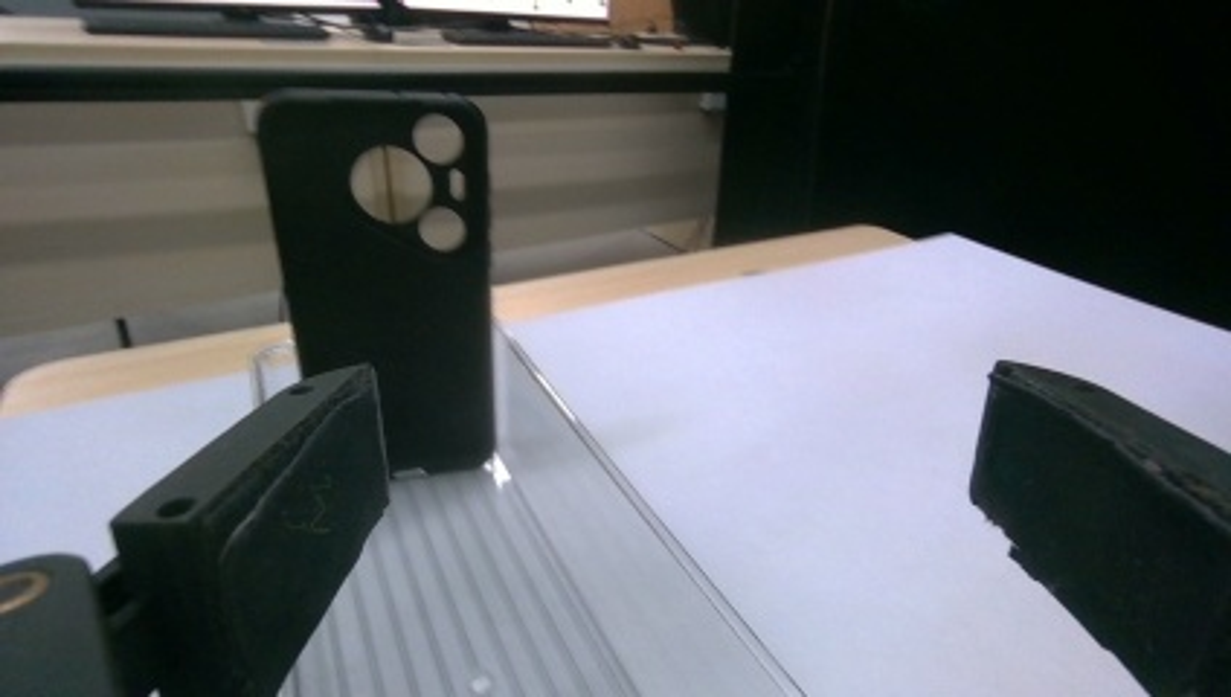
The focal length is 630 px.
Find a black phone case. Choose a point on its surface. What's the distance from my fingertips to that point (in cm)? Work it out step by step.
Where the fingertips would meet: pixel (673, 384), depth ≈ 11.2 cm
Black phone case: pixel (384, 274), depth ≈ 24.8 cm
Ahead = object depth - fingertip depth = 24.8 - 11.2 = 13.6 cm
Right of the fingertips ≈ -10.1 cm
Down from the fingertips ≈ -3.5 cm
Distance = √(ahead² + right² + down²) = √(13.6² + (-10.1)² + (-3.5)²) = 17.3 cm
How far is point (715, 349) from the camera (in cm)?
42.4
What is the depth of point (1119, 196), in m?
0.941
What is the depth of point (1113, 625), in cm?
7.0
